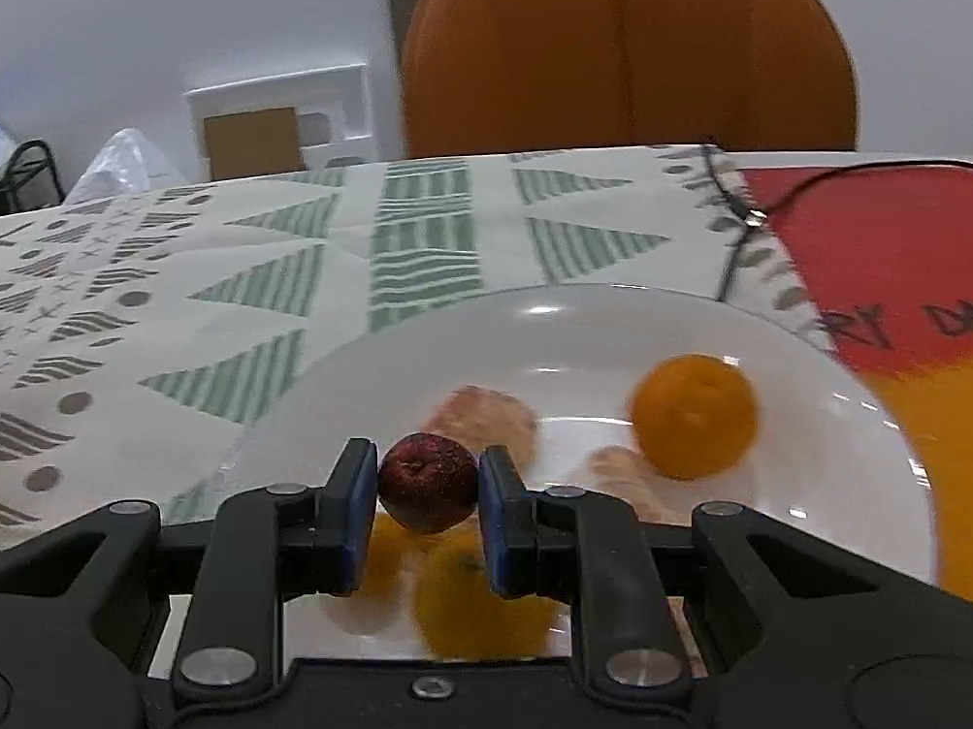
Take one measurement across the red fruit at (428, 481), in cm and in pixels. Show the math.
True size: about 1.9 cm
Edges: (428, 433), (428, 533)
Apparent size = 533 - 433 = 100 px
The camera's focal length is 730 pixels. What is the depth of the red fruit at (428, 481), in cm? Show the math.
Distance = focal length * true size / apparent size = 730 * 1.9 / 100 = 13.9 cm
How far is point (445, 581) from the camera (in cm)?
17.0
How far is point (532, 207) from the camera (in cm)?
42.0
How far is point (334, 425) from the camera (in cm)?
24.0
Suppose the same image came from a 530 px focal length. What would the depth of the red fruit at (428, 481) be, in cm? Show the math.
Distance = focal length * true size / apparent size = 530 * 1.9 / 100 = 10.1 cm
